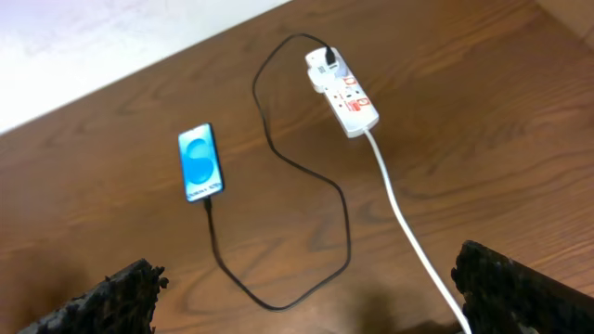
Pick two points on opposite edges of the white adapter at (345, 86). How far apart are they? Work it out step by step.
Physical span ~ 6.7 cm
Edges: (327, 99), (356, 80)
Apparent span = sqrt((356 - 327)**2 + (99 - 80)**2) = 35 px
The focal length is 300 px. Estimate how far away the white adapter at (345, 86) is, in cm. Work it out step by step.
Depth = focal length * physical span / apparent span = 300 * 6.7 / 35 = 57.4 cm
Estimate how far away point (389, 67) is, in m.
0.582
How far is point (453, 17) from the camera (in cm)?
59.5
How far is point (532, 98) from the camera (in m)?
0.495
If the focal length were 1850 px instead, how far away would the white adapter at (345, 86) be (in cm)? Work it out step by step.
Depth = focal length * physical span / apparent span = 1850 * 6.7 / 35 = 354.1 cm
